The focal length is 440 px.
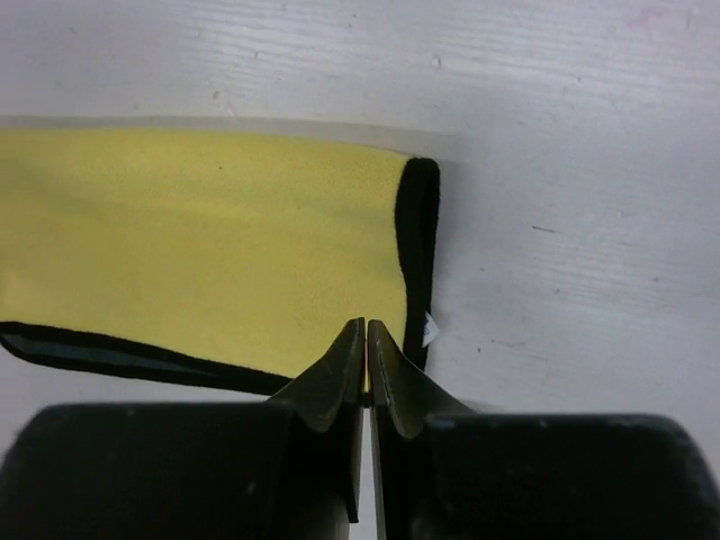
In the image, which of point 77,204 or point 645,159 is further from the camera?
point 77,204

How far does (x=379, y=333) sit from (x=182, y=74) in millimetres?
161

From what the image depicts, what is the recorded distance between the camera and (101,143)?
0.21m

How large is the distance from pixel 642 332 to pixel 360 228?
0.14 metres

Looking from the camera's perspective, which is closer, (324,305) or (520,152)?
(520,152)

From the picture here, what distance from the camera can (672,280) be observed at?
0.19 m

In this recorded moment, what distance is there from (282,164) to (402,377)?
129 mm

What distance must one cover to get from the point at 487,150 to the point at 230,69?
0.12m

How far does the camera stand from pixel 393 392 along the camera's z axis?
0.283 feet

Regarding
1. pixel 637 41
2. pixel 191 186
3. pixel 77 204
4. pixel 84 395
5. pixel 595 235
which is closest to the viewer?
pixel 637 41

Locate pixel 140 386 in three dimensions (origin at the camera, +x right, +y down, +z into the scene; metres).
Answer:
(-0.147, 0.070, 0.282)

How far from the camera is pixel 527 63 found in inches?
6.71

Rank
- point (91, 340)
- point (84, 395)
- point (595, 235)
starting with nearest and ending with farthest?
point (595, 235), point (91, 340), point (84, 395)

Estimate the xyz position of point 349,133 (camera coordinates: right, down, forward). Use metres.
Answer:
(-0.009, -0.064, 0.196)

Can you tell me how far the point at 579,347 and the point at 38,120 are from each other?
0.971ft

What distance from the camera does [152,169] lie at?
0.21 meters

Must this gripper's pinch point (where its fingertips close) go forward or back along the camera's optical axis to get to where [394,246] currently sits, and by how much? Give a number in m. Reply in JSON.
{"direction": "forward", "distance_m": 0.047}

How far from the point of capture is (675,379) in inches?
7.90

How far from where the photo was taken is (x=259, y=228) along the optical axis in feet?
0.71

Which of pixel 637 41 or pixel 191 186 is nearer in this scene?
pixel 637 41

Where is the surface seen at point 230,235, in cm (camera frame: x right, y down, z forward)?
(-7.0, -2.1, 22.2)

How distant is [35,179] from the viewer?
0.23 metres

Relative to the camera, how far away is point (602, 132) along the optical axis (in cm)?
17.3

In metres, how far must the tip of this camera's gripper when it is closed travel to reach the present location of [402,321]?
0.07

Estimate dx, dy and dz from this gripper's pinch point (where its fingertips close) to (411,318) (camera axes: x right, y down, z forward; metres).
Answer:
(0.021, 0.002, 0.060)

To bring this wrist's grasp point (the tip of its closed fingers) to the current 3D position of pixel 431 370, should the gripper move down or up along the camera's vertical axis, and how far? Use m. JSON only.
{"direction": "down", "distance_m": 0.030}

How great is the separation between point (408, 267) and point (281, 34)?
11.4cm
